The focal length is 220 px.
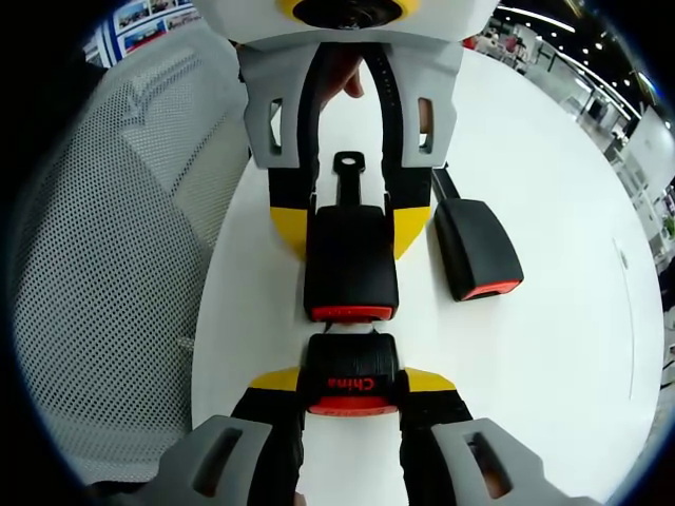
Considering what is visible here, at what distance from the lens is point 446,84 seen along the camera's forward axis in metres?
0.067

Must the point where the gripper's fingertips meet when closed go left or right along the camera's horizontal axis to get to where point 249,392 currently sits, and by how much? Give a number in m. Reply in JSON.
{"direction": "left", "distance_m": 0.041}

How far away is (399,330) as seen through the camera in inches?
5.32

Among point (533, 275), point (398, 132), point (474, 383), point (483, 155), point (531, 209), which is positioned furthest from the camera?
point (483, 155)

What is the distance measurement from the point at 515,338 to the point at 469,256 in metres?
0.081

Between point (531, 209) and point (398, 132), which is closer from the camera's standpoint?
point (398, 132)

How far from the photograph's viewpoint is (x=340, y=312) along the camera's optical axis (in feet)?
0.377

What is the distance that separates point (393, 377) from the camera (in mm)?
98

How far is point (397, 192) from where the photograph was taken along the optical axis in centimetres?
11.3

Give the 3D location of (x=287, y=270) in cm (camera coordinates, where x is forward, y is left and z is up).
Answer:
(15.3, 4.0, -0.6)

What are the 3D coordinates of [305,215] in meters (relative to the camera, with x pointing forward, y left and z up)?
(0.121, 0.022, 0.025)

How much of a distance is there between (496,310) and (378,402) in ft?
0.367

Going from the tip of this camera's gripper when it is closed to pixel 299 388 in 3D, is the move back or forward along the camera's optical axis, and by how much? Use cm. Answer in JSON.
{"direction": "back", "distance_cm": 4.4}

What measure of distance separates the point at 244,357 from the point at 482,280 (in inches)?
6.22

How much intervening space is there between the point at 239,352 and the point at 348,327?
75 mm

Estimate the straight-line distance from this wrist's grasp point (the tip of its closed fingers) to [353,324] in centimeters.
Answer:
2.5

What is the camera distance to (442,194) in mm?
176

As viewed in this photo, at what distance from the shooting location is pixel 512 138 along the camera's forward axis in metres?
0.241

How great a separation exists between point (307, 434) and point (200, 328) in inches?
4.10

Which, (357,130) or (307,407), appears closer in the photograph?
(307,407)

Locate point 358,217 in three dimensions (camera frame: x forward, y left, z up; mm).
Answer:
(141, -9, 28)

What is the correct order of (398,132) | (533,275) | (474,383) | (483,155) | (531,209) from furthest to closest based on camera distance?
1. (483,155)
2. (531,209)
3. (533,275)
4. (474,383)
5. (398,132)

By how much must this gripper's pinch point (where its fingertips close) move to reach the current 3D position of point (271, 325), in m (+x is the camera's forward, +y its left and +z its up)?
(0.011, 0.052, 0.020)

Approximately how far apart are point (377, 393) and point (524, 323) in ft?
0.442

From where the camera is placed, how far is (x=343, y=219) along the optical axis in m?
0.140

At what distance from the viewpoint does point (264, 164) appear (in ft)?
0.323

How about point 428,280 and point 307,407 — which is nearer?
point 307,407
